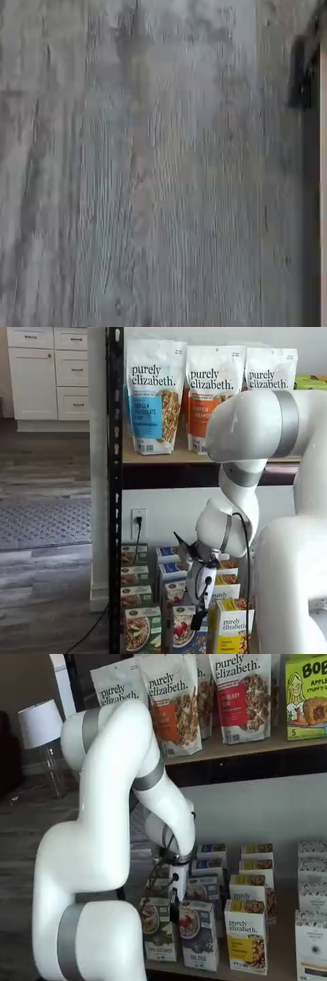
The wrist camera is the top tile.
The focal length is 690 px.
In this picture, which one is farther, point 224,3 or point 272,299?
point 224,3

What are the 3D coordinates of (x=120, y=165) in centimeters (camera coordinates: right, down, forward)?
(-3.1, 0.2, 50.7)

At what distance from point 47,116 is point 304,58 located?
0.623ft

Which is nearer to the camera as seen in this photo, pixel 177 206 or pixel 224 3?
pixel 177 206

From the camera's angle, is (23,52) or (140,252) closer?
(140,252)

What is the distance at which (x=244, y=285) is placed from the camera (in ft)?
1.588

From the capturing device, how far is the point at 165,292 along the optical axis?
1.589 ft

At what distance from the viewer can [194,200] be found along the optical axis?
1.640 feet

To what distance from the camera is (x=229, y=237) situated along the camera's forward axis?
1.617 feet

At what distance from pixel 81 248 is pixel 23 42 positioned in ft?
0.531

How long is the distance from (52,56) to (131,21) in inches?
2.55

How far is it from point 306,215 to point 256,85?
10.5 centimetres

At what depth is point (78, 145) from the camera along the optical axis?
512 millimetres

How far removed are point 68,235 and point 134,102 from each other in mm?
109

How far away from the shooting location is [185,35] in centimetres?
53.2

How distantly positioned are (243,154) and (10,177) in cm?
17.0

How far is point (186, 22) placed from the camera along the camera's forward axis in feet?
1.755

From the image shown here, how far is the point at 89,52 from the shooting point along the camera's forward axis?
530 mm

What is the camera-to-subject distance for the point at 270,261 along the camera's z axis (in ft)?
1.600

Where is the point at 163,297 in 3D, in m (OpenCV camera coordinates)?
(0.000, 0.094, 0.483)

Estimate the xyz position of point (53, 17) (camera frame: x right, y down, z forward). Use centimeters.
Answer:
(-8.3, -11.0, 53.7)
